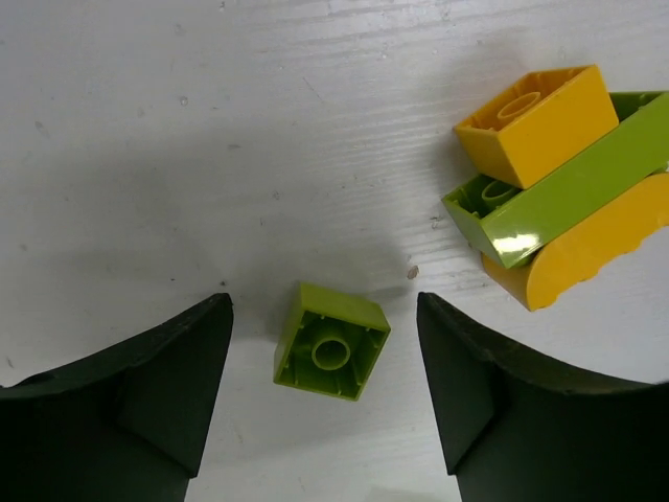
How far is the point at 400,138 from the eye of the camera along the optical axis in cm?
13.8

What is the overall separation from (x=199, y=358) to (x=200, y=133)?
69 mm

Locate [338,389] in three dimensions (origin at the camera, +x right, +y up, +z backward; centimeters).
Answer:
(0.0, -4.7, -14.5)

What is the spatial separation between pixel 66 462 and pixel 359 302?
10.2cm

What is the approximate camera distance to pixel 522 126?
11.0 centimetres

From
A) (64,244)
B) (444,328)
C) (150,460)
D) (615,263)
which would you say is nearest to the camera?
(150,460)

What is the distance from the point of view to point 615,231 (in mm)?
125

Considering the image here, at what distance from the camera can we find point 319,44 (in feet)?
0.41

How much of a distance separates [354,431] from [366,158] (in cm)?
11.8

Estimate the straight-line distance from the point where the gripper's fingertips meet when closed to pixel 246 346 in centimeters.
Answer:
3.6

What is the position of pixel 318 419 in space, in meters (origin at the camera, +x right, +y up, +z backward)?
(-0.008, -0.070, -0.175)

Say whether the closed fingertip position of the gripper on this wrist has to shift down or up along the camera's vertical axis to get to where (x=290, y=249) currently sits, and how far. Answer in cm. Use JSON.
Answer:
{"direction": "up", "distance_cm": 1.9}

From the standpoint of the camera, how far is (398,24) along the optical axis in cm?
12.5

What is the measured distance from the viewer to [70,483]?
67 mm

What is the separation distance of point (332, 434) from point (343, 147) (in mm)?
122

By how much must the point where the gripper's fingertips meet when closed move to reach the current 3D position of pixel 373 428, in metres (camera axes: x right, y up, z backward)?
(0.022, -0.060, -0.031)

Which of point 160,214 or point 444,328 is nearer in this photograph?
point 444,328

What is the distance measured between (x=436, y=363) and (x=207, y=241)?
0.282 feet

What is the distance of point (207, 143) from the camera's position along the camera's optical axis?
0.428 ft

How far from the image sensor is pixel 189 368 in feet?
0.36

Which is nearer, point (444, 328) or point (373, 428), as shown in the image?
point (444, 328)

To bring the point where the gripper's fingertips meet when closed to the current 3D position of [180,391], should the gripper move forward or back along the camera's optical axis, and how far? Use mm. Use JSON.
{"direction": "back", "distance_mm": 45}

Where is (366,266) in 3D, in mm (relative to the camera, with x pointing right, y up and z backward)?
(11, -3, -153)

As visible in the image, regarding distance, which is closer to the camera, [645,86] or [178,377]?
[178,377]

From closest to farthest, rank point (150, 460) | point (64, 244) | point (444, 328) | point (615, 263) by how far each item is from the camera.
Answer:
point (150, 460)
point (444, 328)
point (64, 244)
point (615, 263)

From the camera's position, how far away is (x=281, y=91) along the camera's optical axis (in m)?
0.13

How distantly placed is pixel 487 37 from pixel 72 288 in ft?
0.53
